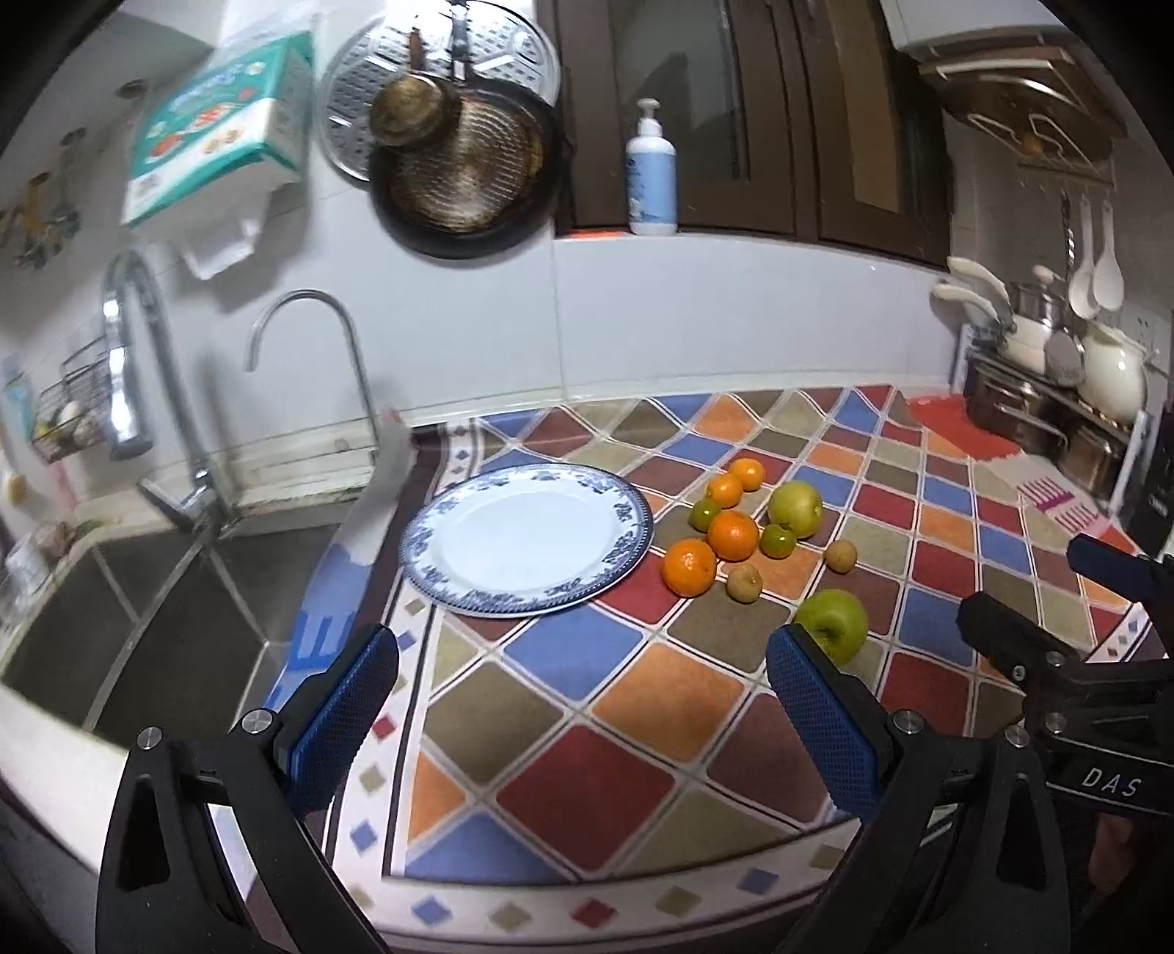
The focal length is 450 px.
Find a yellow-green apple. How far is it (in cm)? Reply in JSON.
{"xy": [795, 507], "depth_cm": 33.8}
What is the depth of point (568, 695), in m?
0.252
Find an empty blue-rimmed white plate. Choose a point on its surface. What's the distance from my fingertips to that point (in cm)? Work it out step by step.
Where the fingertips would meet: at (580, 615), depth ≈ 13.1 cm
Empty blue-rimmed white plate: at (470, 588), depth ≈ 32.6 cm
Ahead = object depth - fingertip depth = 32.6 - 13.1 = 19.5 cm
Right of the fingertips ≈ -8.3 cm
Down from the fingertips ≈ 3.2 cm
Total distance = √(ahead² + right² + down²) = √(19.5² + (-8.3)² + 3.2²) = 21.4 cm
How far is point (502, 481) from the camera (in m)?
0.463
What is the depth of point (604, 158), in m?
0.466
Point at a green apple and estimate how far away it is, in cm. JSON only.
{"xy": [833, 621], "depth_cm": 22.9}
